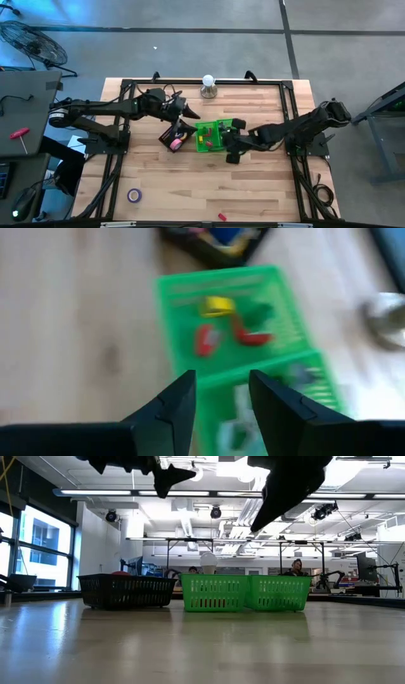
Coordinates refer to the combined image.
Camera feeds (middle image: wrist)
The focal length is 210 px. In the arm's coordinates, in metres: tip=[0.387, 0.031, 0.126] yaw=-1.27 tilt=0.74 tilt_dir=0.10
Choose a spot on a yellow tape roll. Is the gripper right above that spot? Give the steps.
Yellow tape roll: at (217, 305)
Spot straight below the gripper: (195, 400)
Offset right in the image ≈ 0.021 m
Offset up in the image ≈ 0.110 m
Image right, in the arm's axes = (cos(yaw), sin(yaw)) = (cos(-1.27), sin(-1.27)) = (0.296, -0.955)
Image up, in the arm's axes = (-sin(yaw), cos(yaw)) = (0.955, 0.296)
Move = offset right × image right + offset up × image up = 0.021 × (0.296, -0.955) + 0.110 × (0.955, 0.296) = (0.111, 0.013) m
Goal = tip + move = (0.387, 0.031) + (0.111, 0.013) = (0.498, 0.044) m
Distance to move = √(0.111² + 0.013²) = 0.112 m
Lined up (within 0.02 m)? 0.112 ≥ 0.02, so no
